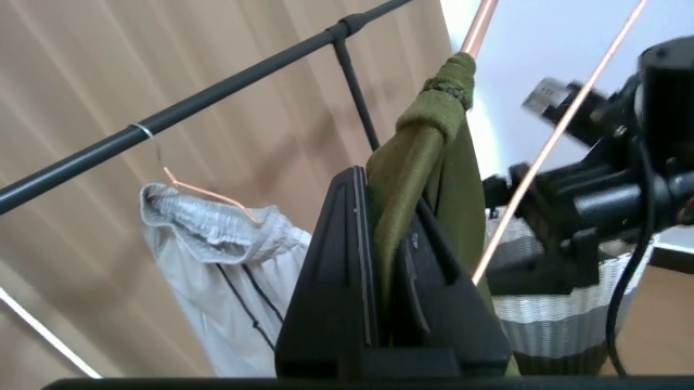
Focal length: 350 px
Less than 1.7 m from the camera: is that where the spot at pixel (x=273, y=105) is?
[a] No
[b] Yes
[b] Yes
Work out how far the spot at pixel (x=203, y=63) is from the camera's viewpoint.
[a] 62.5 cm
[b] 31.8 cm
[a] 62.5 cm
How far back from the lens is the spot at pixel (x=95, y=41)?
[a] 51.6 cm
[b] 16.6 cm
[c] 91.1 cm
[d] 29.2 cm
[a] 51.6 cm
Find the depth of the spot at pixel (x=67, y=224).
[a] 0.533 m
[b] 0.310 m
[a] 0.533 m
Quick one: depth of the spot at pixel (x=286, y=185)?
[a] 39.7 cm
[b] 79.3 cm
[b] 79.3 cm
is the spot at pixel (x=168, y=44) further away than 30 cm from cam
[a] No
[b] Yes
[b] Yes
